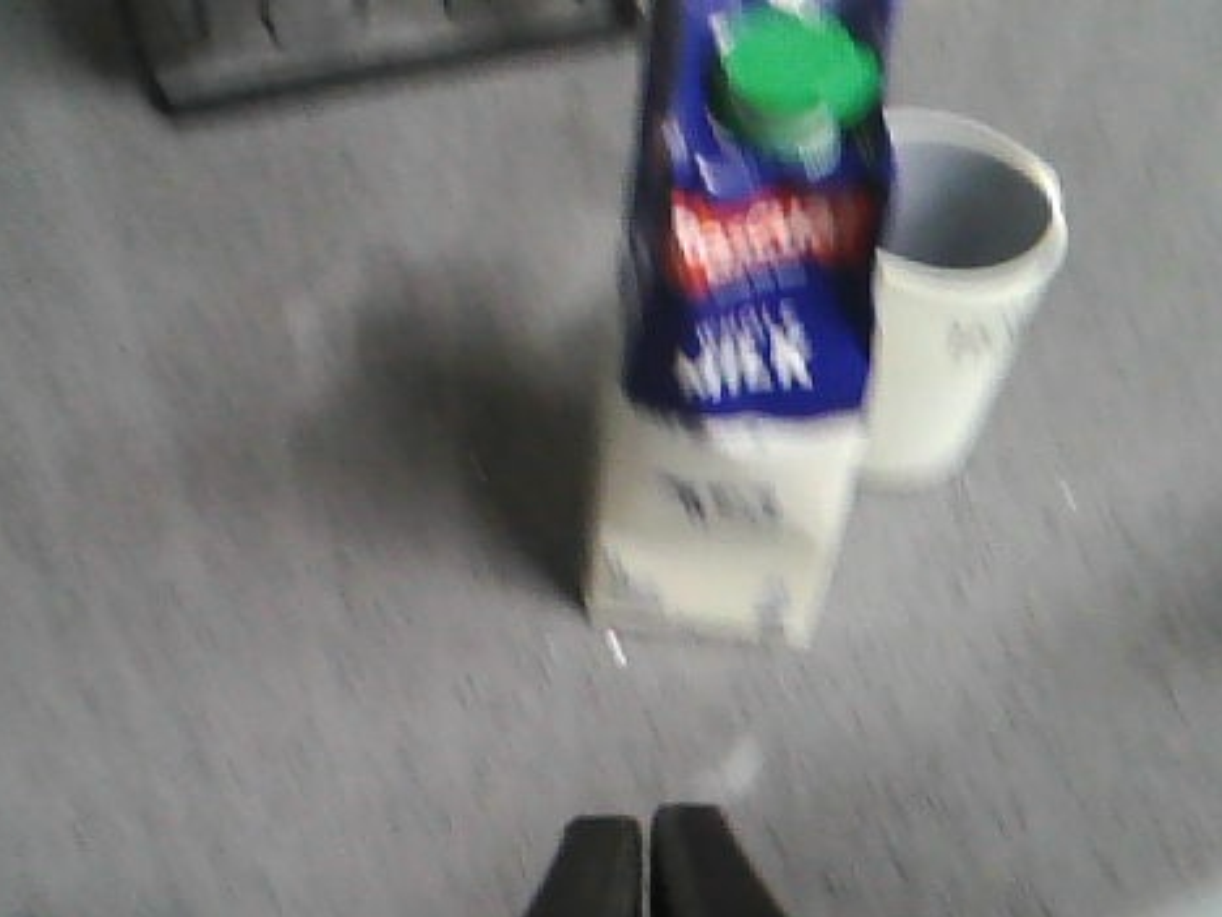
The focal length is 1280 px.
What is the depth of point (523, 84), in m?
0.594
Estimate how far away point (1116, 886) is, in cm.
38.4
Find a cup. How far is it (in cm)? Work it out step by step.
Location: (972, 249)
Opposite edges: (957, 468), (980, 124)
Apparent size = sqrt((980 - 957)**2 + (468 - 124)**2) = 345 px
Actual size ~ 11.9 cm
Depth = focal length * actual size / apparent size = 1280 * 11.9 / 345 = 44.2 cm
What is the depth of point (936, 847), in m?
0.386
